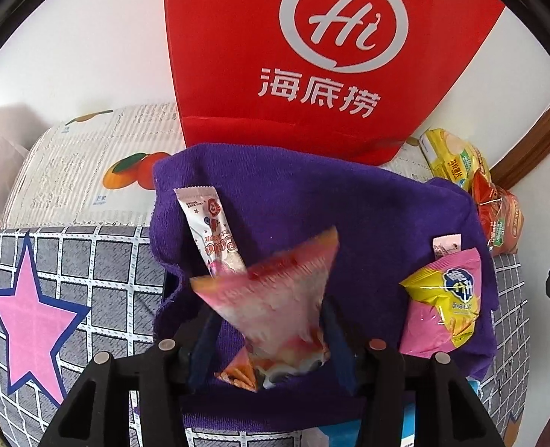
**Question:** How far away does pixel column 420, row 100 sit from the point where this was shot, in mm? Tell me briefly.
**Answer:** Close to 148 mm.

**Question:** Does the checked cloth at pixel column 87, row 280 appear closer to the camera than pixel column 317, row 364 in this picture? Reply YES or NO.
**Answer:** NO.

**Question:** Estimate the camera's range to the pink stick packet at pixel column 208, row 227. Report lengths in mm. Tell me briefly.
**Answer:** Maybe 146 mm.

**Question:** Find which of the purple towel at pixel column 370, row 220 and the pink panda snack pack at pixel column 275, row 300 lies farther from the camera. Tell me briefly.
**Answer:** That's the purple towel.

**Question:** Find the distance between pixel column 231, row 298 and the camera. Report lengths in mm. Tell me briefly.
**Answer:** Estimated at 92 mm.

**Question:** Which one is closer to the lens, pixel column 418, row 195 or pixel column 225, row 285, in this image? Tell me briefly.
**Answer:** That would be pixel column 225, row 285.

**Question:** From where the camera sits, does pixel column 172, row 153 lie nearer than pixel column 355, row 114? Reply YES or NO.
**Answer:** NO.

